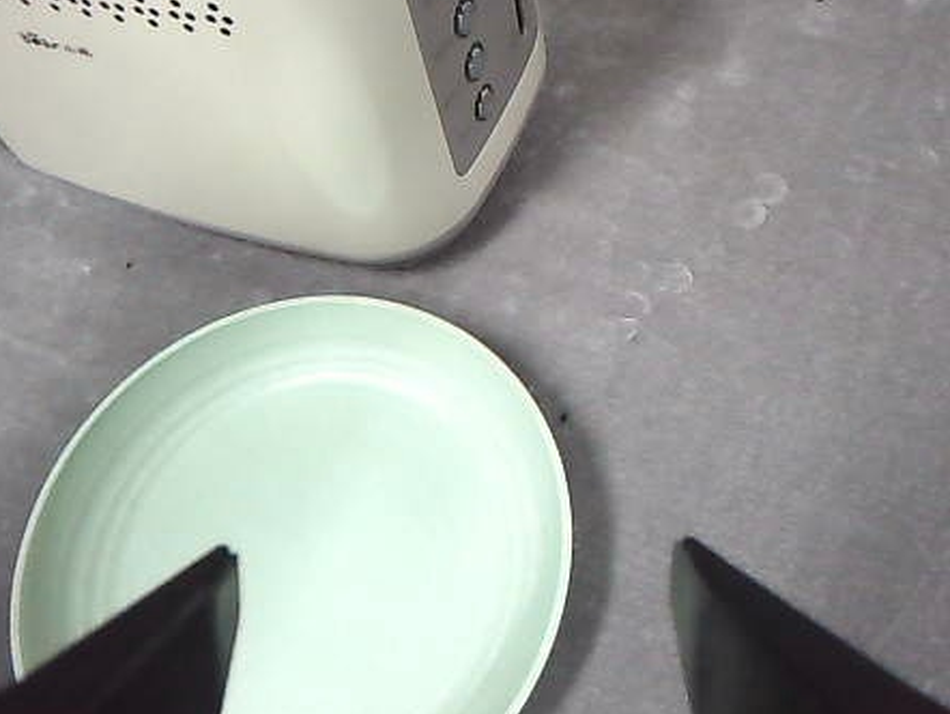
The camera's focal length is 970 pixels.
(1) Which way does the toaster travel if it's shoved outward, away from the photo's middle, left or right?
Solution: Left
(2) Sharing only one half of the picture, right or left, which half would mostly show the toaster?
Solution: Left
